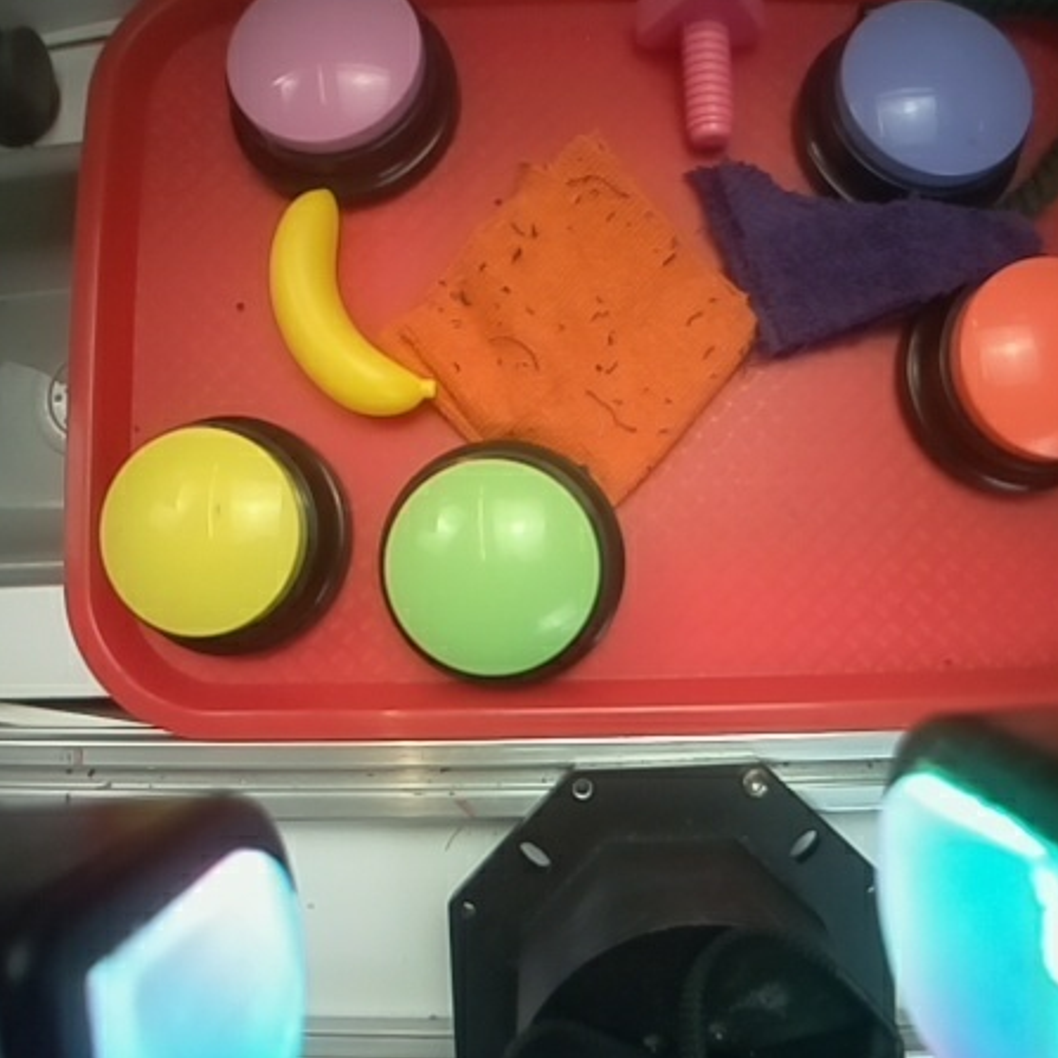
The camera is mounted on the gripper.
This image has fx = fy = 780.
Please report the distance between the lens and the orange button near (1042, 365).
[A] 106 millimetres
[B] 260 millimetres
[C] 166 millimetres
B
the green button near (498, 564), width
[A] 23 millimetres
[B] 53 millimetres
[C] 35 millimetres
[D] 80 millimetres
D
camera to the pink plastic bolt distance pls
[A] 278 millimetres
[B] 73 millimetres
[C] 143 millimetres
A
